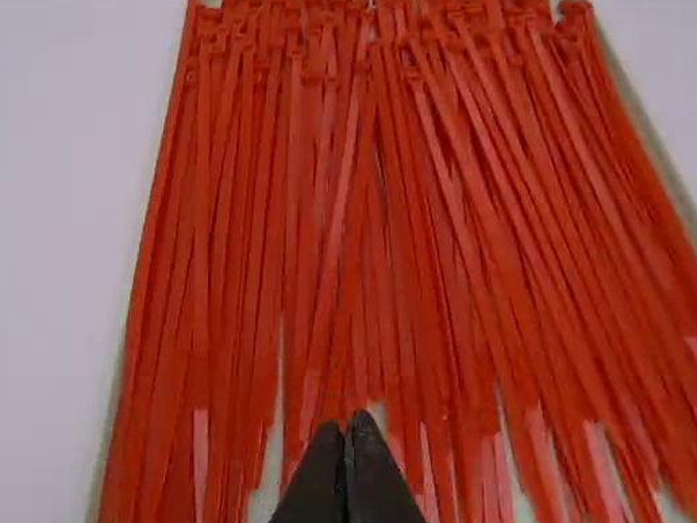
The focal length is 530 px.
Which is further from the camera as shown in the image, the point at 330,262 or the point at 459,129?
the point at 459,129

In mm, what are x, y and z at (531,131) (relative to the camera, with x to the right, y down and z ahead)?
(96, -68, 274)

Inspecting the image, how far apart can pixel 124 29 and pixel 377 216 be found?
222 millimetres

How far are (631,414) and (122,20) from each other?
0.364 metres

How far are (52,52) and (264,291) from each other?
226 millimetres

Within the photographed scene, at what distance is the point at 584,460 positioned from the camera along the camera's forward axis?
0.642 feet

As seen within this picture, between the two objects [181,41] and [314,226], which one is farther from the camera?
[181,41]

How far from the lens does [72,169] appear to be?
270 millimetres

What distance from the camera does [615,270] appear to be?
23.6cm

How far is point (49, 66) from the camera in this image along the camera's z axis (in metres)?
0.314

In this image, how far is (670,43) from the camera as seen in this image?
13.30 inches

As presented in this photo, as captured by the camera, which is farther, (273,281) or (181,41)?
(181,41)

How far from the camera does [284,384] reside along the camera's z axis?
21.3 centimetres

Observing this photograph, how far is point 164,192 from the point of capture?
0.837 feet

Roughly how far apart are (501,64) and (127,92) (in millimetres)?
217

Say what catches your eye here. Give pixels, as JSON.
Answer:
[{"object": "loose cable ties", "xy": [414, 258]}]

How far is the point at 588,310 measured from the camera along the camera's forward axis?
0.735ft

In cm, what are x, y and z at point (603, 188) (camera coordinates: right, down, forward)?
(12.5, -3.6, 25.8)
